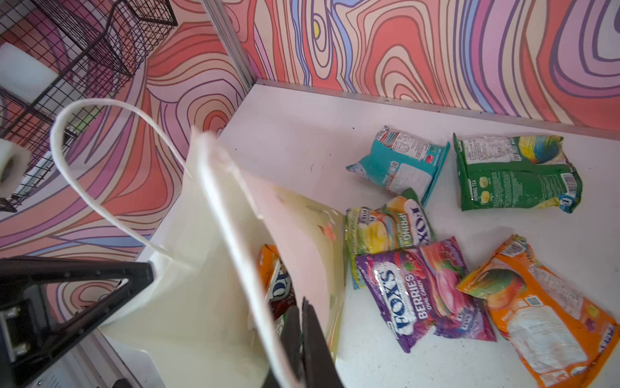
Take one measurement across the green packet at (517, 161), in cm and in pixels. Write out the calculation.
Physical size ≈ 12.2 cm
Endpoints: (517, 207), (518, 136)
Size in pixels = √((518 − 517)² + (207 − 136)²) = 71 px
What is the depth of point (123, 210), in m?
0.532
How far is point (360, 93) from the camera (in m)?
0.575
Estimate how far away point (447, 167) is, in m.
0.414
